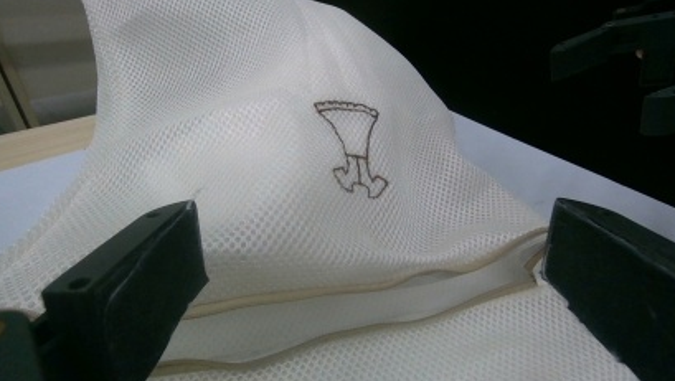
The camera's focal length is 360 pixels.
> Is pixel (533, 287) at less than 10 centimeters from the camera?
Nope.
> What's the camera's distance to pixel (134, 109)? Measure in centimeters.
25.9 centimeters.
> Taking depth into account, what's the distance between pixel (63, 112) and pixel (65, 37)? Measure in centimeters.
26.8 centimeters.
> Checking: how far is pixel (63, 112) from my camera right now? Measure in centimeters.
128.7 centimeters.
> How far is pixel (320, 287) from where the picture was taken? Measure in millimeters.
192 millimeters.
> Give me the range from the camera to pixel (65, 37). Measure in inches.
46.4 inches.
